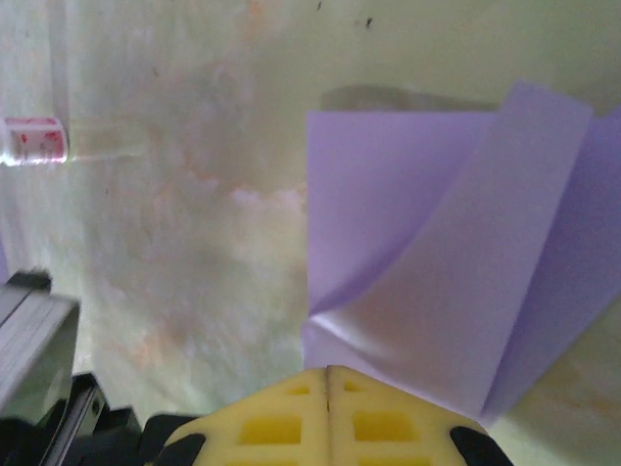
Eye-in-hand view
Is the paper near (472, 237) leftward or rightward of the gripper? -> right
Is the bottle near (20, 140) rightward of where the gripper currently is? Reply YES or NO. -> NO
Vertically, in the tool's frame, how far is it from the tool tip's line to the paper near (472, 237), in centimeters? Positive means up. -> 3.5
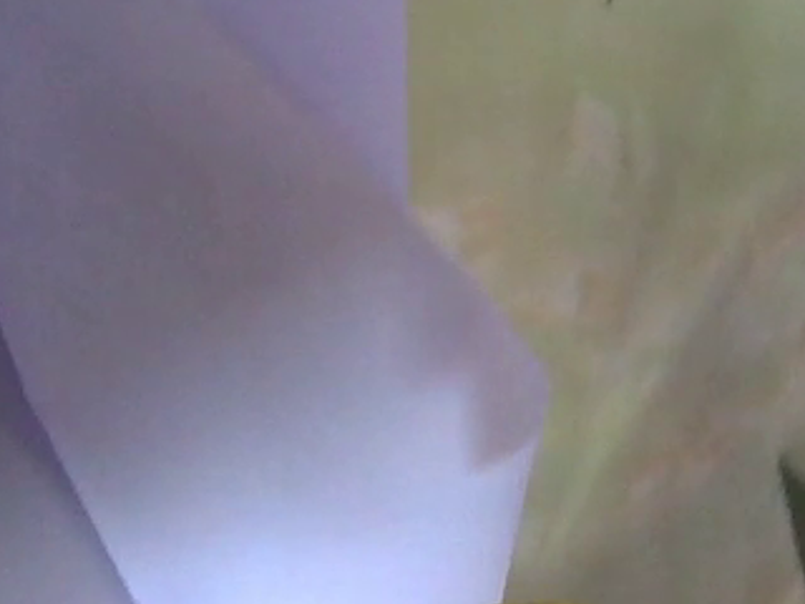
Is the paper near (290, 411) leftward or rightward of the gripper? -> left
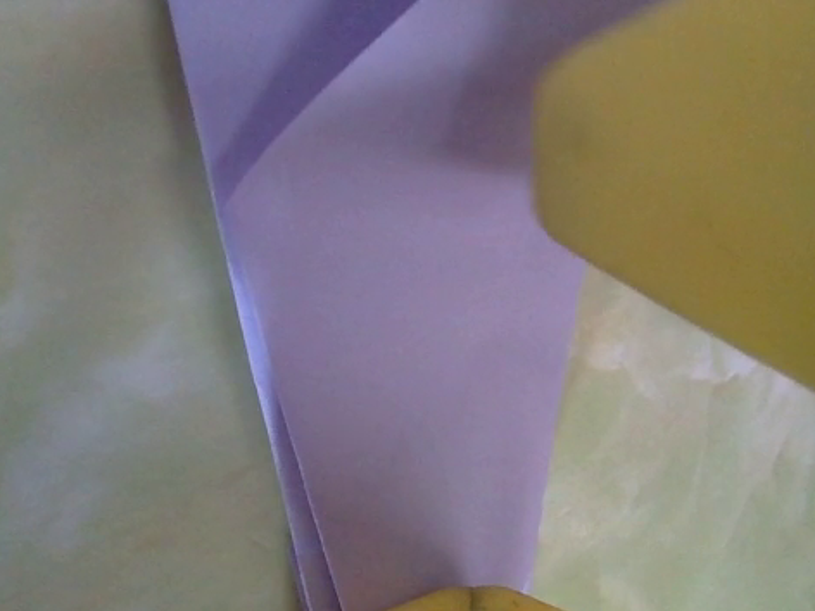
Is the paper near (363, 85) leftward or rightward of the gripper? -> left
